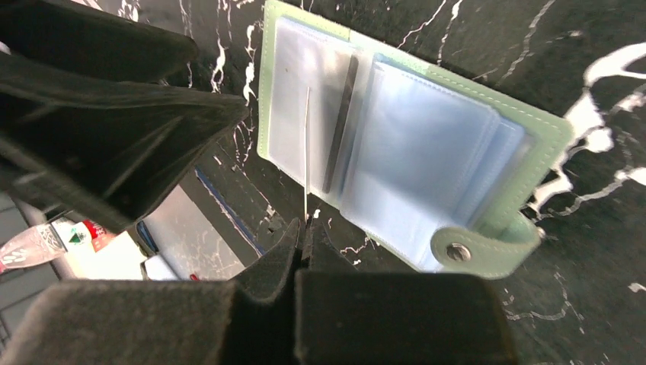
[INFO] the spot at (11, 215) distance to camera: 198.3 cm
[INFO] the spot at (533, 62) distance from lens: 11.5 cm
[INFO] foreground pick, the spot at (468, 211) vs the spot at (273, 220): The spot at (468, 211)
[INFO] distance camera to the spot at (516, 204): 13.3 cm
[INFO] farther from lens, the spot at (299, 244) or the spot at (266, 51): The spot at (266, 51)
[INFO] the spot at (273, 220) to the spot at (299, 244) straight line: 18.2 cm
